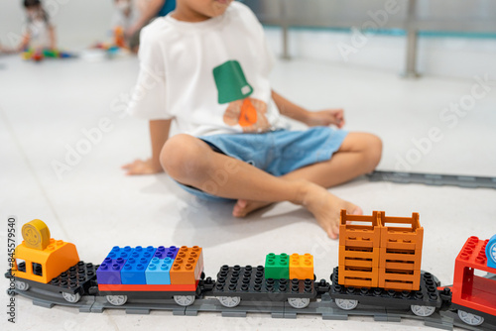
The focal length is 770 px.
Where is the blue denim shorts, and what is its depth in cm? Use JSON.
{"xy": [276, 151], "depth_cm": 132.3}
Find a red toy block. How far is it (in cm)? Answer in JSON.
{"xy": [148, 287], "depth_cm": 100.3}
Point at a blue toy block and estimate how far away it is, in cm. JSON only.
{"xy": [137, 266], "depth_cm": 100.1}
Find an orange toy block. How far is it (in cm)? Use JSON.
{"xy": [43, 254], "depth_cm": 102.5}
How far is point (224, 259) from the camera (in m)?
1.13
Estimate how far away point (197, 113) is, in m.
1.28
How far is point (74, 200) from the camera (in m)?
1.39
